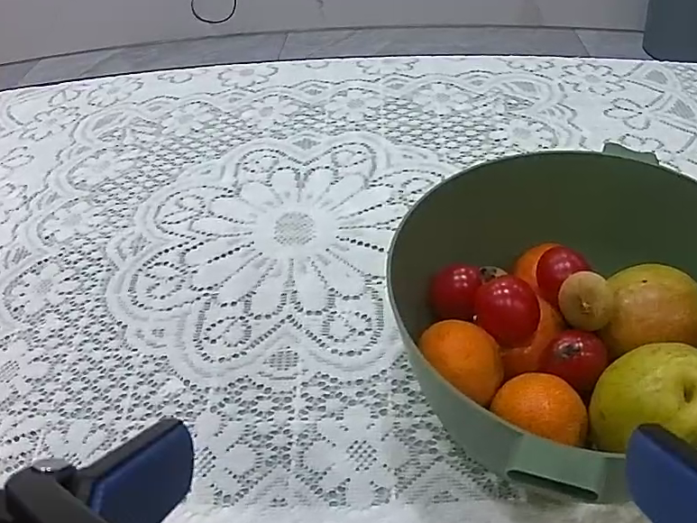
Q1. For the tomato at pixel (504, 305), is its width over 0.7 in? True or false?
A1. True

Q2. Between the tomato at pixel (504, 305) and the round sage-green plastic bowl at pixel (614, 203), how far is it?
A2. 4 in

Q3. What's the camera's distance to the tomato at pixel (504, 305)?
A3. 12 in

